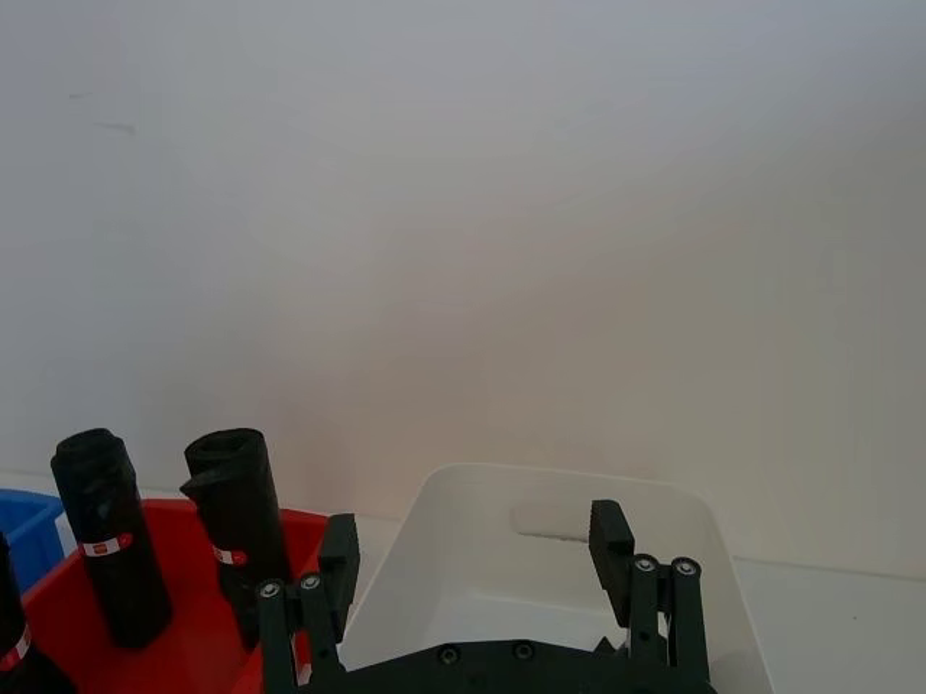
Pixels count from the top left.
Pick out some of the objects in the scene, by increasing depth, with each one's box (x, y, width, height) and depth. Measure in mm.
- black rolled bag: [181, 428, 111, 221], 339 mm
- black rolled bag: [51, 428, 121, 220], 352 mm
- red plastic bin: [25, 500, 302, 194], 402 mm
- white plastic bin: [341, 466, 432, 228], 429 mm
- blue plastic bin: [0, 489, 64, 104], 456 mm

